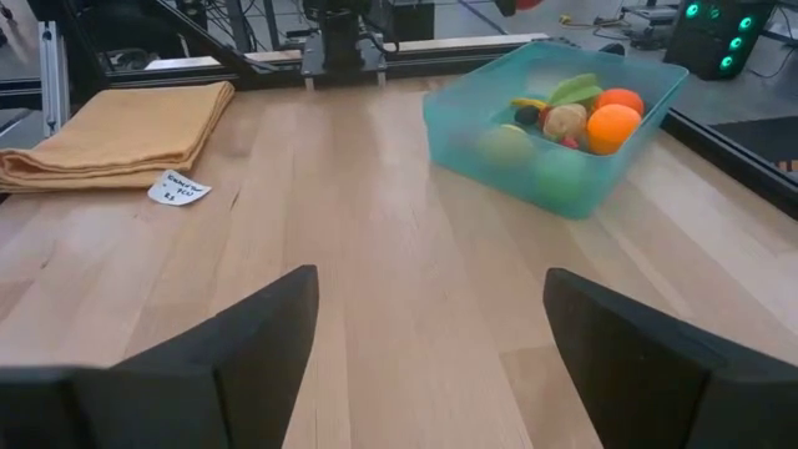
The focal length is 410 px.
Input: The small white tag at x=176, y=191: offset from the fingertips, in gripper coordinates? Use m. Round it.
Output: left: 0.23 m, down: 0.06 m, forward: 0.28 m
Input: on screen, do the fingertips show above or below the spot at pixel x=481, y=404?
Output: above
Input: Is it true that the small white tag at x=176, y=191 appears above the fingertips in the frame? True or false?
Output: true
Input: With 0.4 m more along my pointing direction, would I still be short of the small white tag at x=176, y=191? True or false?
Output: false
